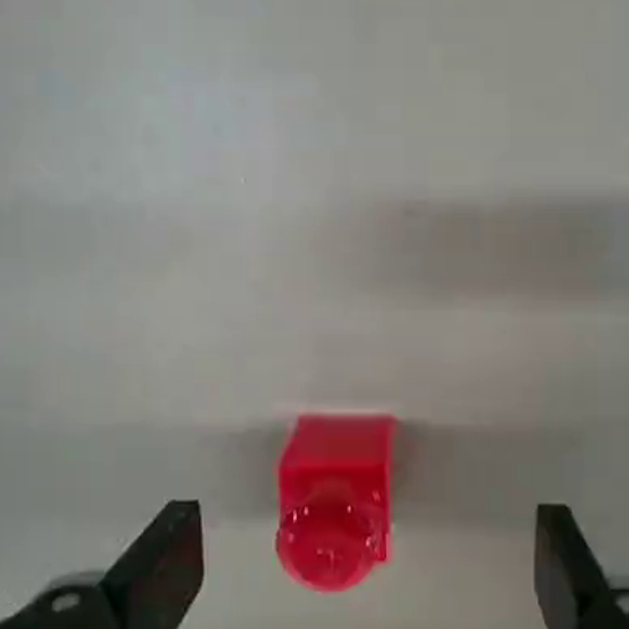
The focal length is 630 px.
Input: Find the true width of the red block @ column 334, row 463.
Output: 2.9 cm.
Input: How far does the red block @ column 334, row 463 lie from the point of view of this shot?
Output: 16.9 cm.
